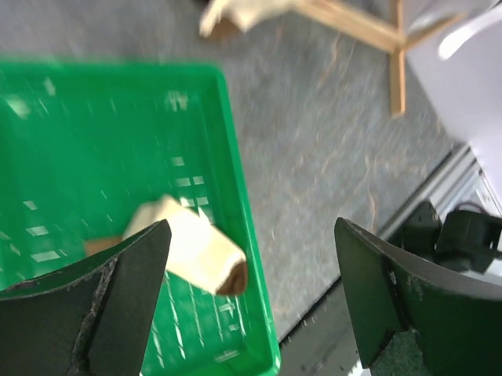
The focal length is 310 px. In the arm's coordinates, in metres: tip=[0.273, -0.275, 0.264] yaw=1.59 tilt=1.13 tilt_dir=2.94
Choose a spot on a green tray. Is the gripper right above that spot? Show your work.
Green tray: pixel (100, 139)
Going straight down, the gripper lands at: (168, 242)
Error right in the image ~ -0.086 m
Error up in the image ~ 0.118 m
Image right, in the arm's axes = (cos(yaw), sin(yaw)) = (cos(1.59), sin(1.59)) = (-0.019, 1.000)
Image up, in the arm's axes = (-sin(yaw), cos(yaw)) = (-1.000, -0.019)
Move = error right * image right + error up * image up = -0.086 * (-0.019, 1.000) + 0.118 * (-1.000, -0.019) = (-0.116, -0.088) m
New position = tip + move = (0.273, -0.275) + (-0.116, -0.088) = (0.157, -0.363) m
Distance to move = sqrt((-0.116)**2 + (-0.088)**2) = 0.146 m
Lined up (within 0.02 m)? 0.146 >= 0.02, so no
